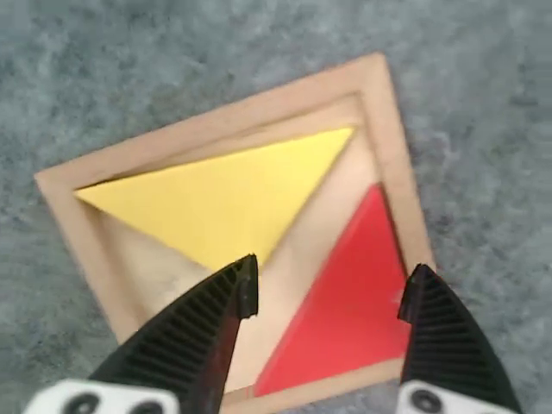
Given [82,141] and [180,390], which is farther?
[82,141]

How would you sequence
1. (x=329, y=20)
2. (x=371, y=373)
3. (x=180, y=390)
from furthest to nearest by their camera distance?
(x=371, y=373) → (x=329, y=20) → (x=180, y=390)

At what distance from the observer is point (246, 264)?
4.64 inches

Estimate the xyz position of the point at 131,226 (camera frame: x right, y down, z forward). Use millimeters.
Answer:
(-57, 7, 146)

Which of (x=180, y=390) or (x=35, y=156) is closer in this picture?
(x=180, y=390)

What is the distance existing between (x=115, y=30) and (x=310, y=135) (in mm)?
74

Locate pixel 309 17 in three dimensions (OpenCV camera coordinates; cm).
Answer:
(0.8, -6.3, 12.9)

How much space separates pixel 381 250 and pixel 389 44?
7.3 cm

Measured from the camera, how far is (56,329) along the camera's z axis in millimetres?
158

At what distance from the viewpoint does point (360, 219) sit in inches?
5.67

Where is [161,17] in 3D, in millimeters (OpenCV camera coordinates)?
(-40, -62, 128)

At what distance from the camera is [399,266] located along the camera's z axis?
15.0 centimetres

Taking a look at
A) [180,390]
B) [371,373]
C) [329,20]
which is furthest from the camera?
[371,373]

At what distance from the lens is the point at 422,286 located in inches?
4.33

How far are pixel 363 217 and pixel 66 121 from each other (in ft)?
0.36

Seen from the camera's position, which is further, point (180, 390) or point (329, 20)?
point (329, 20)

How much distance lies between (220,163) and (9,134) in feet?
0.25

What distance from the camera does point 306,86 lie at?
5.18 inches

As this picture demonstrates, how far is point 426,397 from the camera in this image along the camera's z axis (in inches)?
2.94

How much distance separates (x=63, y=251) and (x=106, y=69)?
7.0 centimetres

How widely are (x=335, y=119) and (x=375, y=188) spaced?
0.095 ft

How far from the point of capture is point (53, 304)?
155 mm

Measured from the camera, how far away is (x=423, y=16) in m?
0.13
